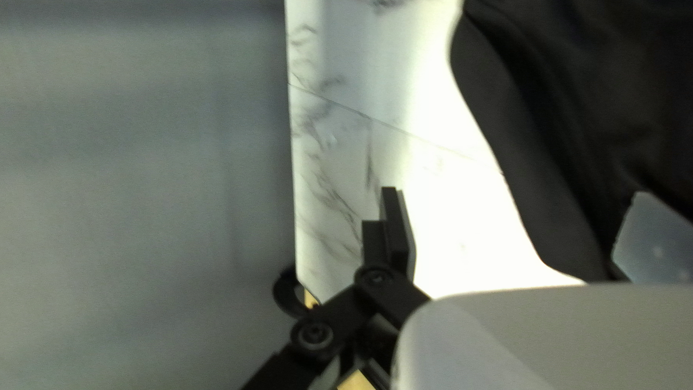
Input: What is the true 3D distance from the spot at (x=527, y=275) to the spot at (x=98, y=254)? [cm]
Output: 46.5 centimetres
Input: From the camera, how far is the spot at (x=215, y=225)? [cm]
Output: 53.5 centimetres
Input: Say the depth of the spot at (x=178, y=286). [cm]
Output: 54.3 centimetres
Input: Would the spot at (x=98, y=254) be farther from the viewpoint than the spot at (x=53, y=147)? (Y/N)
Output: Y
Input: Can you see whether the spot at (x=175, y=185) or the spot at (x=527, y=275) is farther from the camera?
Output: The spot at (x=175, y=185)
